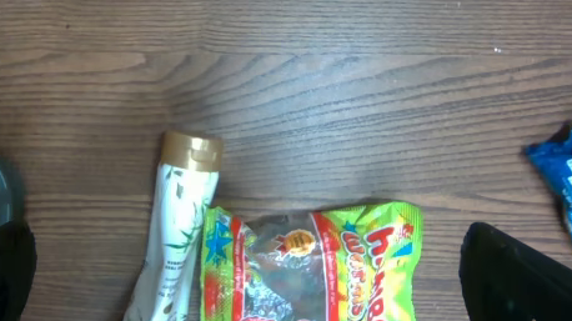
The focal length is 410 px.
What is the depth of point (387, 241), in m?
0.310
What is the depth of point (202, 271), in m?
0.321
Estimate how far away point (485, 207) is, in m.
0.351
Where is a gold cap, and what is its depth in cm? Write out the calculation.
Pixel: (192, 150)
Edge pixels: (162, 146), (221, 156)
Apparent span = √((221 − 162)² + (156 − 146)²) = 60 px
Actual span ≈ 4.6 cm
Distance from the camera = focal length × actual span ÷ apparent span = 410 × 4.6 ÷ 60 = 31.4 cm
